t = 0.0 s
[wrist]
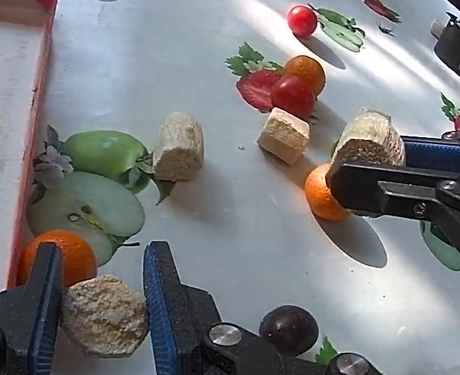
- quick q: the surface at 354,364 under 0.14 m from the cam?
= Yes.
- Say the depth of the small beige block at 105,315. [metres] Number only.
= 0.105
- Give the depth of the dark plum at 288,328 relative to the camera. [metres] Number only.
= 0.191
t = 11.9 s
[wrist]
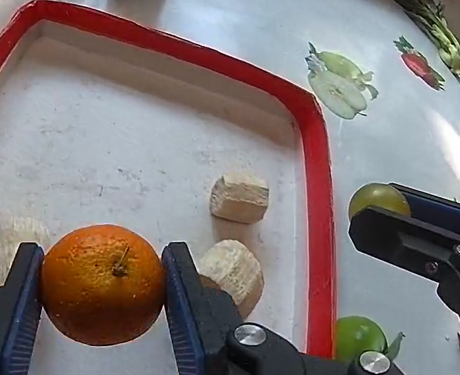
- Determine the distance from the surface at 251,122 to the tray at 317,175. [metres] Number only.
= 0.062
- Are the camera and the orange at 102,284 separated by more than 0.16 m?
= No.
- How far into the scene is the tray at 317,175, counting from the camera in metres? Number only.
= 0.259
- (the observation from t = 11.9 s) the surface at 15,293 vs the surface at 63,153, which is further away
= surface at 63,153
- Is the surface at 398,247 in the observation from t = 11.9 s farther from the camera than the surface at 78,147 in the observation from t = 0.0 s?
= No.
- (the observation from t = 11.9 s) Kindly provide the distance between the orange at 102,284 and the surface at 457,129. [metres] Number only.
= 0.438
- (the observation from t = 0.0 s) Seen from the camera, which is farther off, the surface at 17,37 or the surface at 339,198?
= surface at 17,37
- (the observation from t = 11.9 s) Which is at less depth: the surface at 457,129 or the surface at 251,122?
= surface at 251,122
